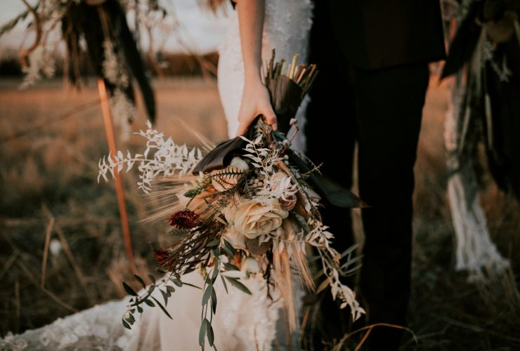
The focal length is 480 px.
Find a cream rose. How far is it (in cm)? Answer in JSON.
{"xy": [258, 217], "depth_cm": 84.1}
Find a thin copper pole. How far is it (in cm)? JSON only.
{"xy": [116, 173], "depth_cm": 162.6}
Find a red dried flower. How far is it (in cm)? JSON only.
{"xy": [184, 220], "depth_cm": 85.6}
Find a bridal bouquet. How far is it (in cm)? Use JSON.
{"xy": [242, 210], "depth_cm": 85.9}
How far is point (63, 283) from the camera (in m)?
1.855
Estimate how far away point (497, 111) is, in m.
1.528
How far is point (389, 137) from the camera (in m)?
1.091
